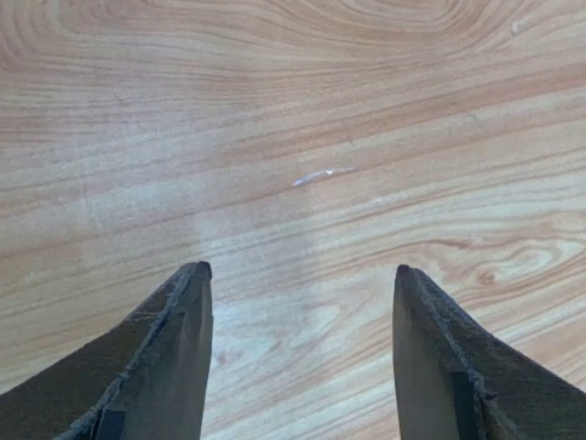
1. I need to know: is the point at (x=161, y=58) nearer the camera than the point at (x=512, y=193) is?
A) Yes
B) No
A
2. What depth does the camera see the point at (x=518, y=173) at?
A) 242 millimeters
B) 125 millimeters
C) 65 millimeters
A
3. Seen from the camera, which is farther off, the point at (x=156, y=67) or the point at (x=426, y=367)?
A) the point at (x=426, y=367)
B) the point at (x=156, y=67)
B
